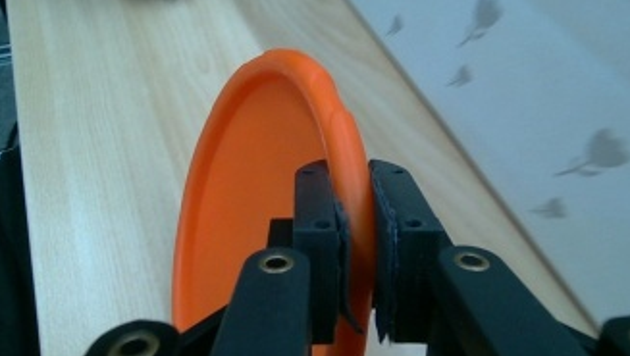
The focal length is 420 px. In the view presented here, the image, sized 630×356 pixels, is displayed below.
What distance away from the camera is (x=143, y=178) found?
0.253 meters

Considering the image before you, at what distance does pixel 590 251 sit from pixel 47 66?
0.363 m

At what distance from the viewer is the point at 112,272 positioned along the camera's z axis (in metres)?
0.220

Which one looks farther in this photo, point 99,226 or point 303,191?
point 99,226

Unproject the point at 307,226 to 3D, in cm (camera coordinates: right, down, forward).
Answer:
(-0.1, 0.9, 7.9)

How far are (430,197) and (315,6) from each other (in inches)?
8.02

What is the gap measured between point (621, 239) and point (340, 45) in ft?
0.758

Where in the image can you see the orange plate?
(245,187)

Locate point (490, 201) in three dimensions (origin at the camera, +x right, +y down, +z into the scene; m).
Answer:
(0.110, 0.014, 0.263)

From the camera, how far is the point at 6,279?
27.9 cm

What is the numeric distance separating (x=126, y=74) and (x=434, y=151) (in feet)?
0.739

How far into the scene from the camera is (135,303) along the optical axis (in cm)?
21.2

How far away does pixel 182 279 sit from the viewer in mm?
207

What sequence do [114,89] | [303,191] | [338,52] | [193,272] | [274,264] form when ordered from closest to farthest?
1. [274,264]
2. [303,191]
3. [193,272]
4. [114,89]
5. [338,52]

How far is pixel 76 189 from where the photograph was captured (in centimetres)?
24.5

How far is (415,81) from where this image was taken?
30.4 centimetres

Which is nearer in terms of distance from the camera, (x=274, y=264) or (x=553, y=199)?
(x=274, y=264)

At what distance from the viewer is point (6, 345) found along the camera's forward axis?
0.259 metres
